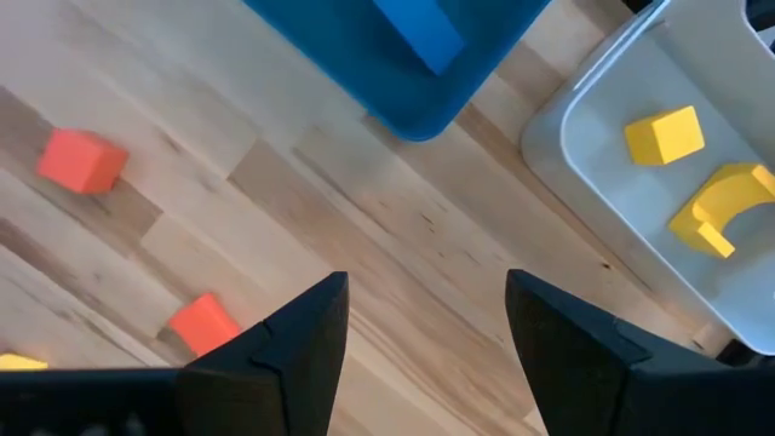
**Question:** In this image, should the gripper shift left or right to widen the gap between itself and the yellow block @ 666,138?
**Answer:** left

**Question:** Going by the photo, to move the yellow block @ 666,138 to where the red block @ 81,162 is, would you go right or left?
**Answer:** left

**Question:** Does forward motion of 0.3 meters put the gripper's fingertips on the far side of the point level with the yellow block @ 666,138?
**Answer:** yep

